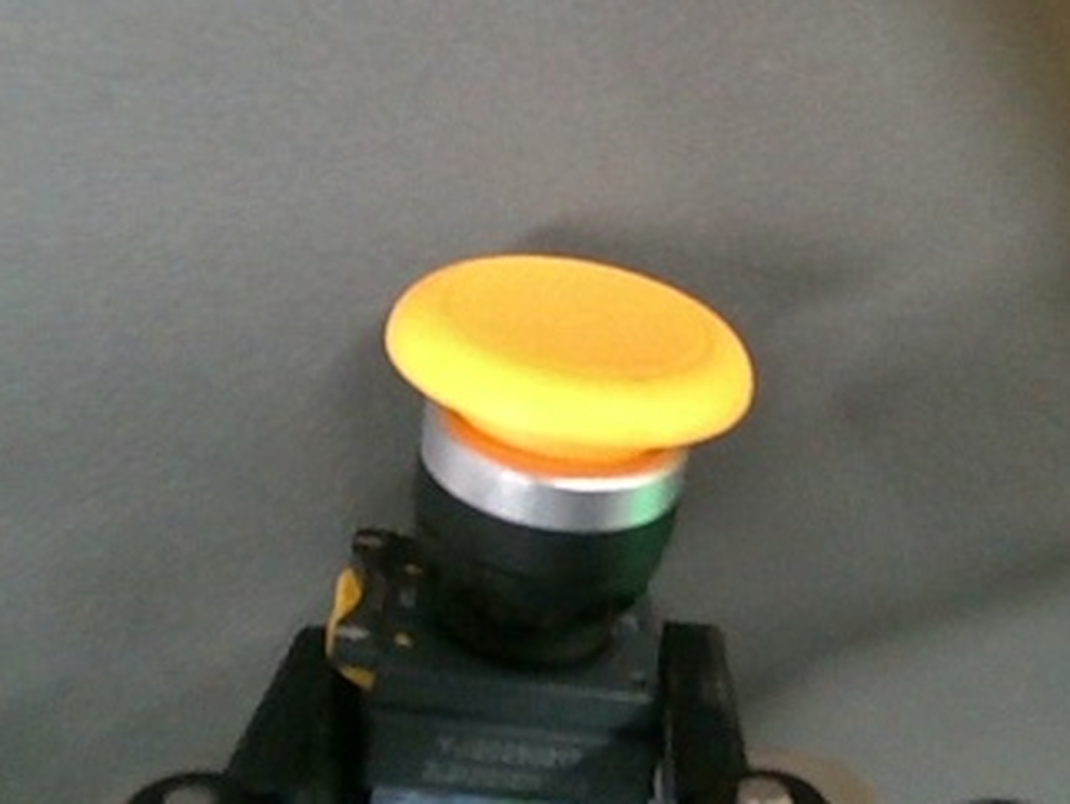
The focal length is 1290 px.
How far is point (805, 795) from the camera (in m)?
0.12
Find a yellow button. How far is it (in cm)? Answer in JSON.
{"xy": [579, 360], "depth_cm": 13.0}
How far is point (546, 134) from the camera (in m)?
0.15
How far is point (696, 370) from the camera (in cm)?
13.2
